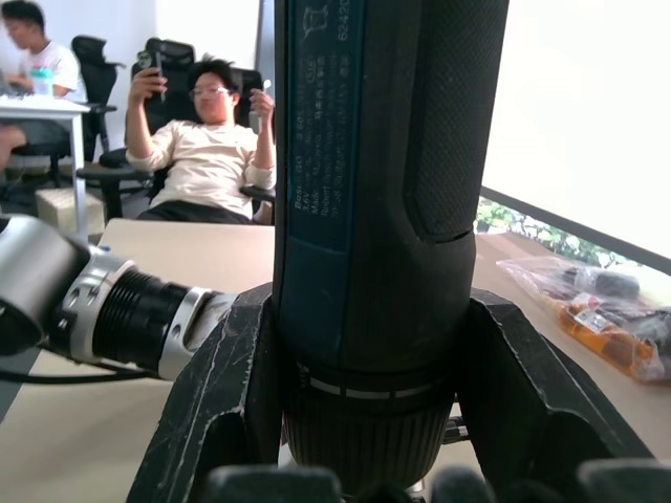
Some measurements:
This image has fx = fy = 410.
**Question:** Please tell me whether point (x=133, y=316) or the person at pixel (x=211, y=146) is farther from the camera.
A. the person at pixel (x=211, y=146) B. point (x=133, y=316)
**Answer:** A.

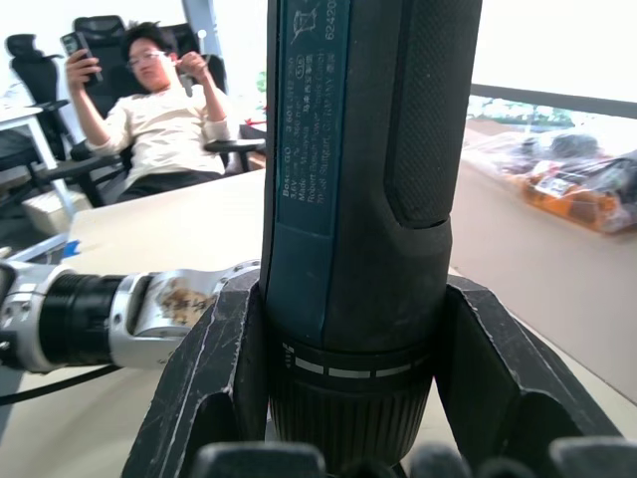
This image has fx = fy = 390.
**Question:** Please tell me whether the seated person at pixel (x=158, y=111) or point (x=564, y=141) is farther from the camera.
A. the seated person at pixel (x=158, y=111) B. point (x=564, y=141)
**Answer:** A.

